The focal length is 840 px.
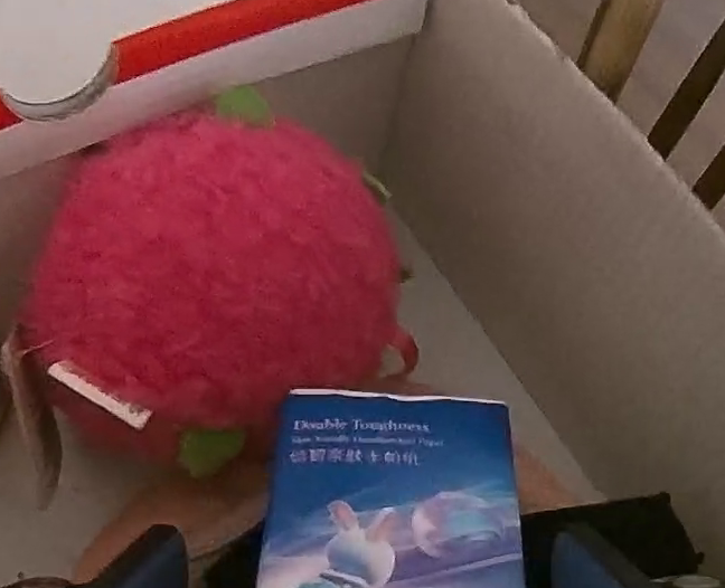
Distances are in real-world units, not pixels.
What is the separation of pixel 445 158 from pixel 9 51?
0.199 m

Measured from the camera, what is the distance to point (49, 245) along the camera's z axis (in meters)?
0.184

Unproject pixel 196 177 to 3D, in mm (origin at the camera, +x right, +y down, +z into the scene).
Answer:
(-36, -26, 180)

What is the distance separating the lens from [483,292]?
270mm

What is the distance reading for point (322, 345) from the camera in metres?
0.192

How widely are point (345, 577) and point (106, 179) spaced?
3.96 inches

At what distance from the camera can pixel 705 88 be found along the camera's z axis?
573 mm

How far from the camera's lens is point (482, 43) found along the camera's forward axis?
0.218 m

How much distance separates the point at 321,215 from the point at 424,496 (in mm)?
68

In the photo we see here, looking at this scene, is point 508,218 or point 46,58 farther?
point 46,58

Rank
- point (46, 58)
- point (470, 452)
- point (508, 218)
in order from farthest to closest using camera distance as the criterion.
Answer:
1. point (46, 58)
2. point (508, 218)
3. point (470, 452)

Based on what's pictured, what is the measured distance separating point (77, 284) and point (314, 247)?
0.175 feet

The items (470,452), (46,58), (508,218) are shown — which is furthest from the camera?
(46,58)

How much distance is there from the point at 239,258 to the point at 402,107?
106mm

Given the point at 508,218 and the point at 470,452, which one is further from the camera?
the point at 508,218

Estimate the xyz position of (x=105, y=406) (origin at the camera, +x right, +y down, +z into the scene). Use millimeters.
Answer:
(-56, 24, 176)

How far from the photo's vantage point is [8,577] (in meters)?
0.219

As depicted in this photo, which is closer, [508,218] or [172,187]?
[172,187]

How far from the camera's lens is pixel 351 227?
0.196 meters

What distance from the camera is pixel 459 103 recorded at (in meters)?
0.237

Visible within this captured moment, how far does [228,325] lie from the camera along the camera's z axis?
6.99 inches

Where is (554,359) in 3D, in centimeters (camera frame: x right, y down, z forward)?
(5.7, 1.9, 24.7)
